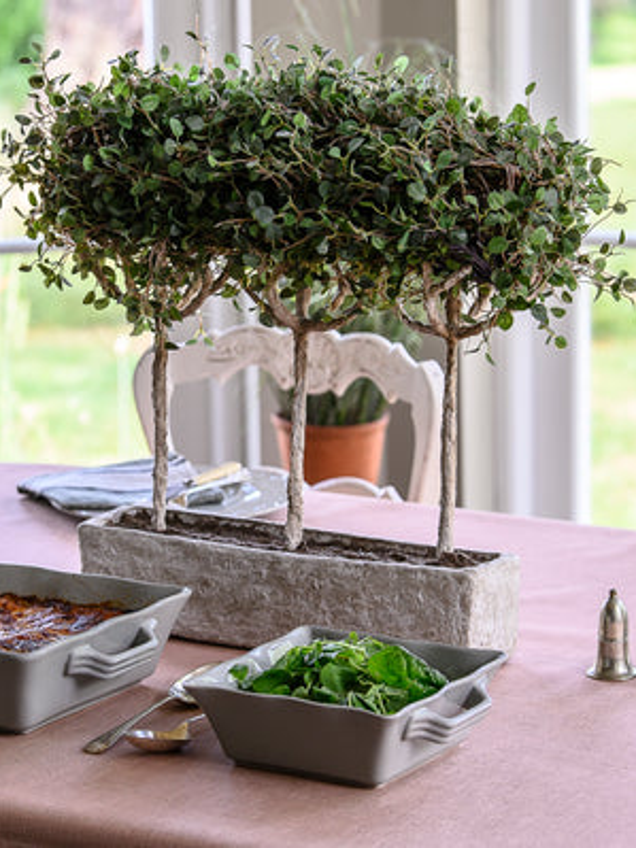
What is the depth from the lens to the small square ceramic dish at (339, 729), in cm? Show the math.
Opposite edges: (184, 685), (477, 723)
Physical span across the line of sight ≈ 24.8 cm
Span in the image = sqrt((477 - 184)^2 + (723 - 685)^2) = 295 px
Focal length ≈ 2910 px
Distance from the camera = focal length * physical span / span in the image = 2910 * 24.8 / 295 = 244.6 cm
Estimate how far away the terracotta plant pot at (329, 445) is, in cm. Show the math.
Opposite edges: (278, 450), (384, 449)
Physical span across the line of sight ≈ 17.6 cm
Span in the image = sqrt((384 - 278)^2 + (450 - 449)^2) = 106 px
Distance from the camera = focal length * physical span / span in the image = 2910 * 17.6 / 106 = 483.2 cm
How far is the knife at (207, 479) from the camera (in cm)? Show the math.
Opposite edges: (170, 500), (242, 465)
Physical span across the line of sight ≈ 9.1 cm
Span in the image = sqrt((242 - 170)^2 + (500 - 465)^2) = 80 px
Distance from the camera = focal length * physical span / span in the image = 2910 * 9.1 / 80 = 331.0 cm
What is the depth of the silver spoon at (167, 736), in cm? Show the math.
Opposite edges: (126, 740), (205, 720)
Physical span across the line of sight ≈ 7.1 cm
Span in the image = sqrt((205 - 126)^2 + (740 - 720)^2) = 81 px
Distance from the camera = focal length * physical span / span in the image = 2910 * 7.1 / 81 = 255.1 cm
